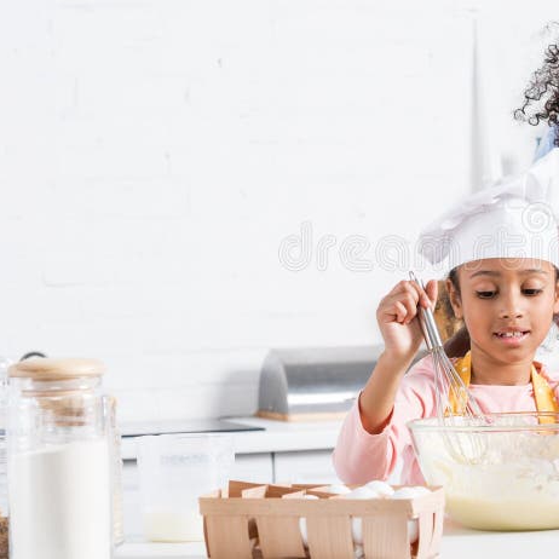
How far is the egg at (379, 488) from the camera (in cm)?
300.5
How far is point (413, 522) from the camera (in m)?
2.956
